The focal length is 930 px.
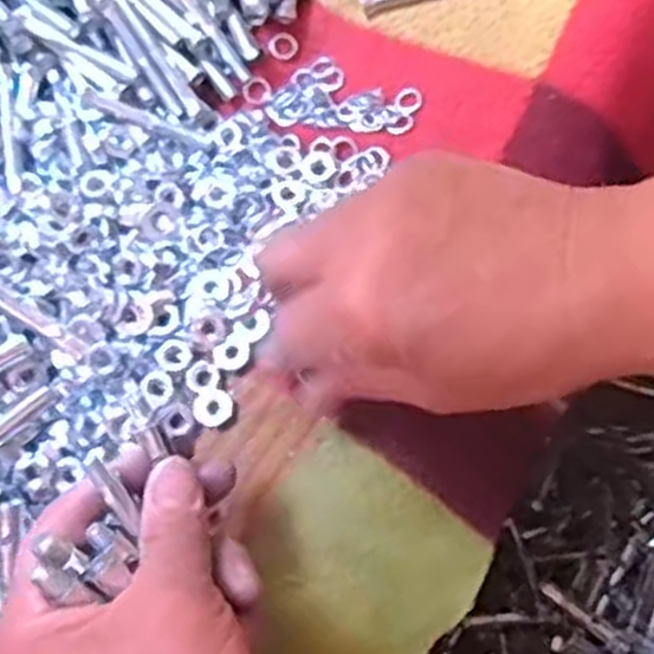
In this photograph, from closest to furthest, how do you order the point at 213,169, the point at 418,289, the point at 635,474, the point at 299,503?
the point at 418,289
the point at 299,503
the point at 213,169
the point at 635,474

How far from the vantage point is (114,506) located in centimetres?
30.6

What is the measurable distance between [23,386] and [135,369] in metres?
0.044

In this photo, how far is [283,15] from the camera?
0.408 m

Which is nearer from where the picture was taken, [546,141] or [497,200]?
[497,200]

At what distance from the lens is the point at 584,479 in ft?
1.825

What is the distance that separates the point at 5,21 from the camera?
39.8 centimetres

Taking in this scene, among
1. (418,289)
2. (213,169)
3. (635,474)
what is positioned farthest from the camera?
(635,474)

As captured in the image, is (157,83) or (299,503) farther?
(157,83)

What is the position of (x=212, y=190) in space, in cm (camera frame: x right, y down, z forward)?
(-4.7, -5.7, 39.1)

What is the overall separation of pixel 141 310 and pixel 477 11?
0.630 ft

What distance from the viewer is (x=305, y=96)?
0.401 m

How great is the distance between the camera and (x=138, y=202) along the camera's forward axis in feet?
1.278

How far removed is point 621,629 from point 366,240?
0.332 metres

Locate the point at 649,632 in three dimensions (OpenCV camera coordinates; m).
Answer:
(0.173, 0.164, 0.492)

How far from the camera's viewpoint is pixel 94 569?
29.1 cm

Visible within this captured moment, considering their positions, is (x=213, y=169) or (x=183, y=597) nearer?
(x=183, y=597)

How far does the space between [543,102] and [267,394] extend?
16.5 cm

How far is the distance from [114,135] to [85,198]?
3.4 centimetres

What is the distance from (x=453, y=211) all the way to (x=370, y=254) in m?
0.032

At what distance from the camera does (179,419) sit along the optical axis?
0.371 metres

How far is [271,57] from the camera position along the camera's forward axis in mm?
410

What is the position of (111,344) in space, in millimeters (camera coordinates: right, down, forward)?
(-85, 7, 375)
